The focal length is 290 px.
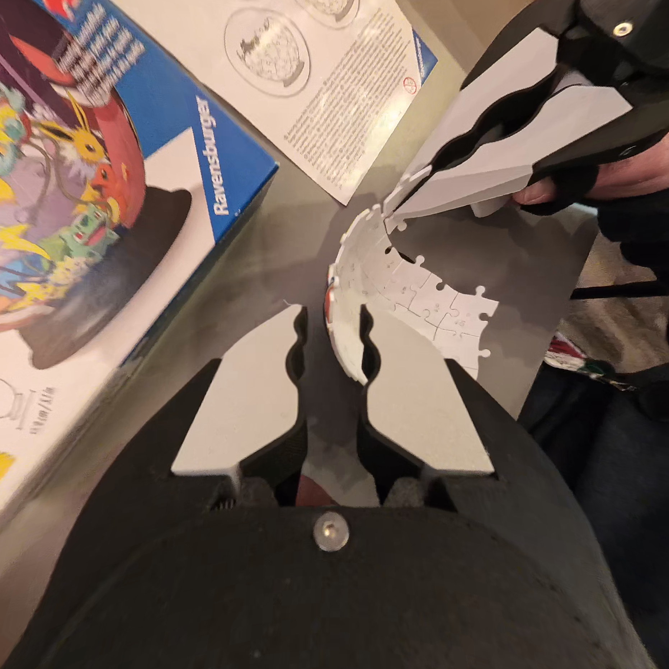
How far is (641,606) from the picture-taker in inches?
6.95

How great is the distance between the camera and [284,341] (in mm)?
101

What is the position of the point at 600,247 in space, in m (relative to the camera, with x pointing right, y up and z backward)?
(1.418, 0.466, -1.536)

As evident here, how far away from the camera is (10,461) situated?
3.86 inches

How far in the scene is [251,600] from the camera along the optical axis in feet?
0.138

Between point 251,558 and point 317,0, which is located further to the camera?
point 317,0

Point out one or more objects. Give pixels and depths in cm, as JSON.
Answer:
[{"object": "puzzle shell", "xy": [417, 295], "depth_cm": 19.9}, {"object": "instruction sheet", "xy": [343, 98], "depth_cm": 19.2}, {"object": "grey table", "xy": [287, 228], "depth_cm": 18.0}, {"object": "puzzle box", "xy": [138, 173], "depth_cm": 10.9}]

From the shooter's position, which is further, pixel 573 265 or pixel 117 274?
pixel 573 265

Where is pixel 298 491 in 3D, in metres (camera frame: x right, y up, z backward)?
(-0.023, -0.101, -0.188)

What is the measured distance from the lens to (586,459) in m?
0.236

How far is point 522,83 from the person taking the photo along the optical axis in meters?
0.136

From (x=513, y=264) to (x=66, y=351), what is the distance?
30.7 cm

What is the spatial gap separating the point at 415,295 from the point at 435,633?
179 mm

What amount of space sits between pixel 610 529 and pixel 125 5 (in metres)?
0.427

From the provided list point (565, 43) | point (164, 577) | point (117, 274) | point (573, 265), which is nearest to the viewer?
point (164, 577)

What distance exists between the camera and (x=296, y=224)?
0.182 m

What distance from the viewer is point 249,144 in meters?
0.124
